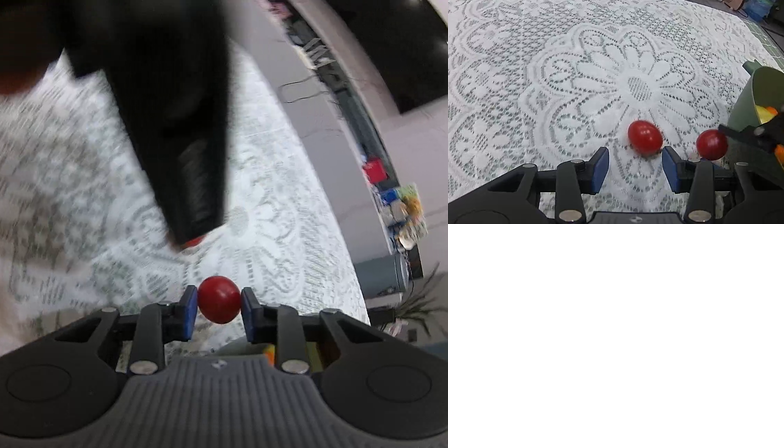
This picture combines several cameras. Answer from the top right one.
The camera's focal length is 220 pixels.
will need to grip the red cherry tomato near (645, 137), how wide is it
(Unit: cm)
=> 3 centimeters.
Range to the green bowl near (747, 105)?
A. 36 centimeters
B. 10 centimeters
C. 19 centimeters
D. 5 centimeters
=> C
